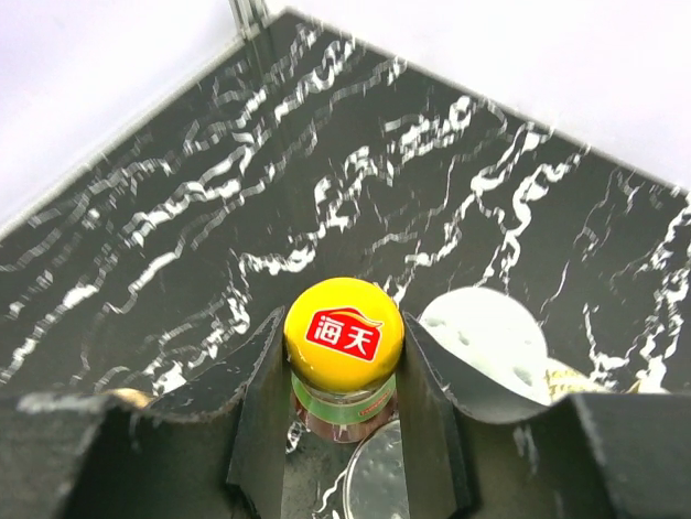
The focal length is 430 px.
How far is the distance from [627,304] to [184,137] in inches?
17.41

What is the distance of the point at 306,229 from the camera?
0.391 m

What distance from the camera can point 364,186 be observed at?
410 millimetres

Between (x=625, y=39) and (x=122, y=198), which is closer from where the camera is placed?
(x=625, y=39)

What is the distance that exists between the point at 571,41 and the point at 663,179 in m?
0.157

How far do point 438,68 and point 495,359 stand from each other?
383mm

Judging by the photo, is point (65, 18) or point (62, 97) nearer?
point (65, 18)

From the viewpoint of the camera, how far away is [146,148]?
1.467ft

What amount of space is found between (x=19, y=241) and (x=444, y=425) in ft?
1.531

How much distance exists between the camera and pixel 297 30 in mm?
523

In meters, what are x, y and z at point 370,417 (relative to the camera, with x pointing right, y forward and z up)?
(0.009, 0.151, -0.056)

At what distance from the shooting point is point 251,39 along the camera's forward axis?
52.1 cm

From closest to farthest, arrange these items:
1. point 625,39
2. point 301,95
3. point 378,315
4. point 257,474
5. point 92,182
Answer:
point 257,474 → point 378,315 → point 625,39 → point 92,182 → point 301,95

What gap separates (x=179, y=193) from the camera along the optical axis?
0.418 m

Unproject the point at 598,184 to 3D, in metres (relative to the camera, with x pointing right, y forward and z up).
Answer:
(0.236, 0.397, 0.070)

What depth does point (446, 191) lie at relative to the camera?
402 mm

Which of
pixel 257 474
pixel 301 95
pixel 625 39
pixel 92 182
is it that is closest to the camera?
pixel 257 474

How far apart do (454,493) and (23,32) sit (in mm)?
510

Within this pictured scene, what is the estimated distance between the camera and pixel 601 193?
39.2cm

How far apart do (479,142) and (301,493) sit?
1.142ft

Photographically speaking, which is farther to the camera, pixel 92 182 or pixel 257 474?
pixel 92 182

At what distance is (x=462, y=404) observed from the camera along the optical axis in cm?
7.0

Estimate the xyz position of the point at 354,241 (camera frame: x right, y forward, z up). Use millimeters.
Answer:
(8, 383, 16)
